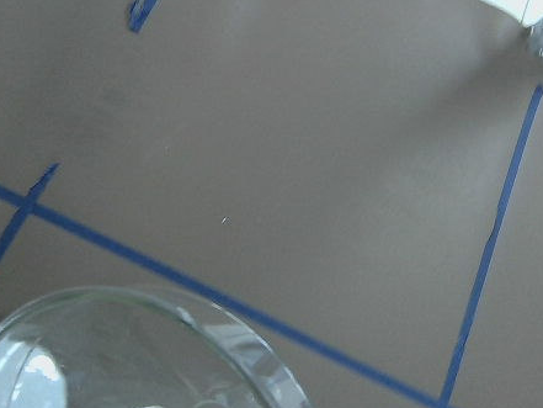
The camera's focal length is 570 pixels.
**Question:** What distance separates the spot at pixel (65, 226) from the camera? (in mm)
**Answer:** About 471 mm.

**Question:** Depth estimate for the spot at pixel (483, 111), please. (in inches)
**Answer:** About 22.3 in.

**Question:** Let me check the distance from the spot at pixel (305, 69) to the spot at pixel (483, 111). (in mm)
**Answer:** About 185 mm.

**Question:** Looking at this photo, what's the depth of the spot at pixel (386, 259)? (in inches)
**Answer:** About 20.4 in.

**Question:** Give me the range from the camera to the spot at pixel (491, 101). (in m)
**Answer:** About 0.571 m.

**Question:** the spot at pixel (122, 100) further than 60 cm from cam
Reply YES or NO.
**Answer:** NO.

